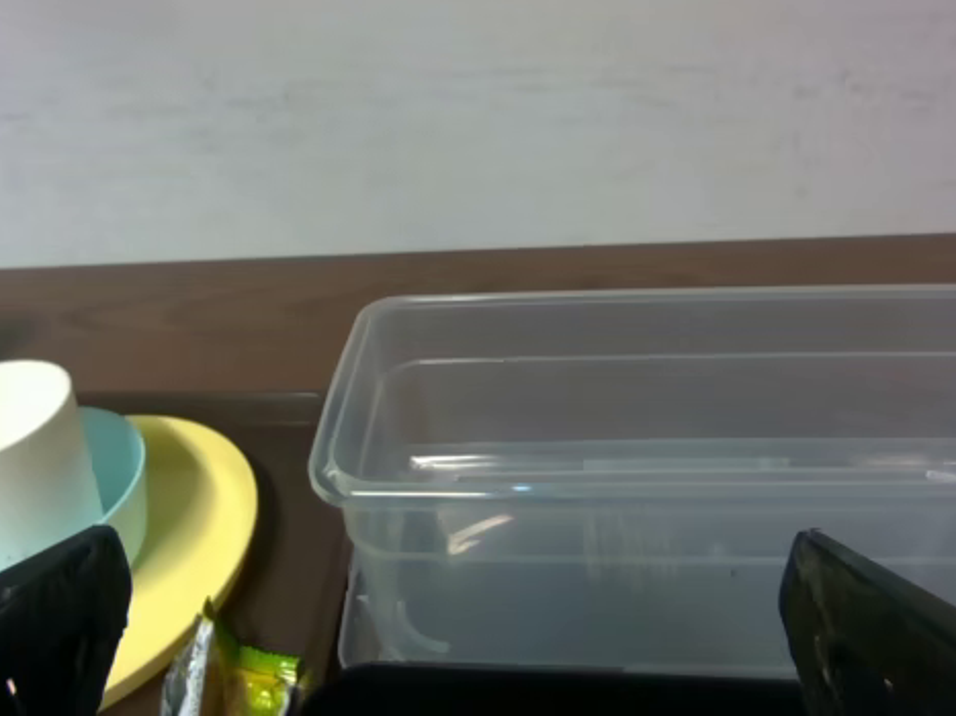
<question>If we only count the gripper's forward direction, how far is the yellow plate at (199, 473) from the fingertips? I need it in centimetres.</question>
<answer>21.6</answer>
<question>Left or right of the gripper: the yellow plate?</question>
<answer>left</answer>
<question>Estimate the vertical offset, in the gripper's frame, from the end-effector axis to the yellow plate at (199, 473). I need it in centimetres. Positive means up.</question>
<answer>-13.4</answer>
